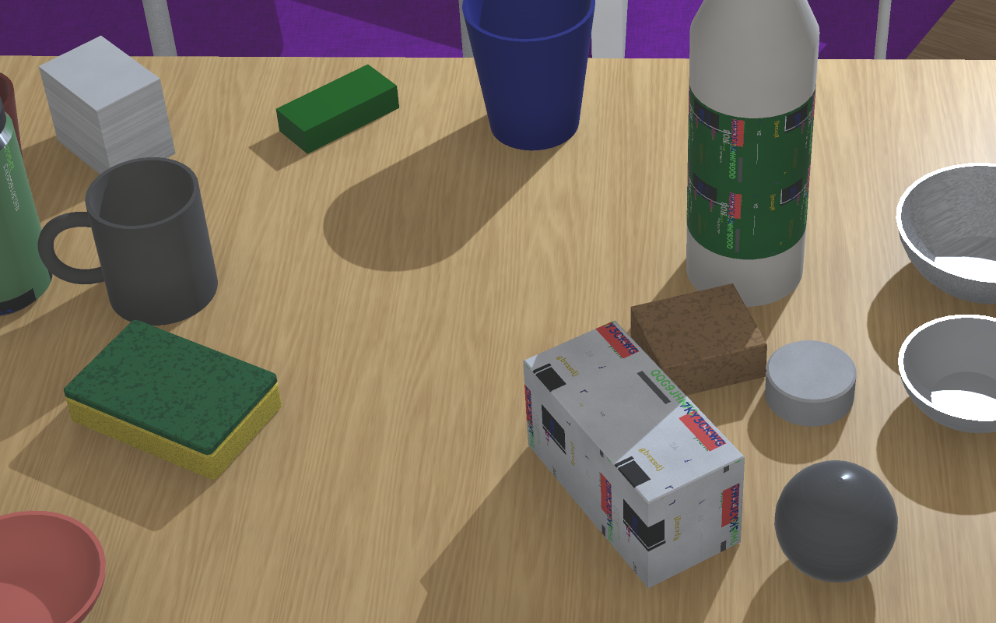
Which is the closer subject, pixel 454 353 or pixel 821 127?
pixel 454 353

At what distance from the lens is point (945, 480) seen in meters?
1.14

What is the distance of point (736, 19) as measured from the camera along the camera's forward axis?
112.5 centimetres

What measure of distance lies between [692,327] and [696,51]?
0.17 m

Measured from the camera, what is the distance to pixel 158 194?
1287mm

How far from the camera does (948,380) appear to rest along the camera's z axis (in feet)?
3.91

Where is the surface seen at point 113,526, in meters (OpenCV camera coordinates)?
(-0.224, 0.126, 1.145)

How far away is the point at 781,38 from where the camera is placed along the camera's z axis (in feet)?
3.70

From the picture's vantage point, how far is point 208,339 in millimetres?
1260

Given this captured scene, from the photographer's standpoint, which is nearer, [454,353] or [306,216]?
[454,353]

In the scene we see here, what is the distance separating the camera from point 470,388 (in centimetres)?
121.4

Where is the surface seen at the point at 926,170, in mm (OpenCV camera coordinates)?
(294, -96, 1348)

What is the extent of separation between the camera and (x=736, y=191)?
1.19 meters

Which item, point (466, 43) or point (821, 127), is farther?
point (466, 43)

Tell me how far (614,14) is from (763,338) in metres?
1.34

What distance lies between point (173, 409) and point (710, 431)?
12.83 inches

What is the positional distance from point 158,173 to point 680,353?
0.36 m
